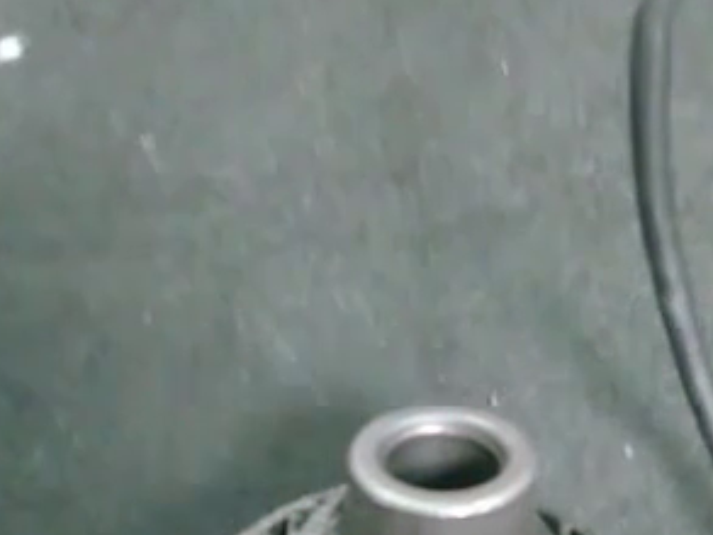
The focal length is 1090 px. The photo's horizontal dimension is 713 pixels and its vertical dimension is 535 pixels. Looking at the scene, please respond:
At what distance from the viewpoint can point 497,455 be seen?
0.380 ft

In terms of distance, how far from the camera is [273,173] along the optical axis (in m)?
0.183

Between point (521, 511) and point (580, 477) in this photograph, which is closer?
point (521, 511)

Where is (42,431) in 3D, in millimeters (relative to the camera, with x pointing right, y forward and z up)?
(-47, 171, -25)

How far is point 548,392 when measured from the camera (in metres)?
0.156

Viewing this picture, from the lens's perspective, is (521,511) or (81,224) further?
(81,224)

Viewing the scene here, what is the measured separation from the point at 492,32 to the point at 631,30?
2.3 centimetres

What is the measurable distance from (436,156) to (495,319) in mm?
30

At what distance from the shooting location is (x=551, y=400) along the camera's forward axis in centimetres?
15.6

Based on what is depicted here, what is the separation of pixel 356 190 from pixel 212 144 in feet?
0.087

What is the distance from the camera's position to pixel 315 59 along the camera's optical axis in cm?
19.1

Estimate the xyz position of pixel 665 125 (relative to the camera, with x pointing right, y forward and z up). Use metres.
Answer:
(0.049, 0.171, 0.023)

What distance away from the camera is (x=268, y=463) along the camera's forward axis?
6.34 inches

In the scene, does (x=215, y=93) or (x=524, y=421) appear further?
(x=215, y=93)

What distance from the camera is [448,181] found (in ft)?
0.575

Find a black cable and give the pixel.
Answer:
(667, 276)

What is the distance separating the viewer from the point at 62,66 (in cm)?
20.1
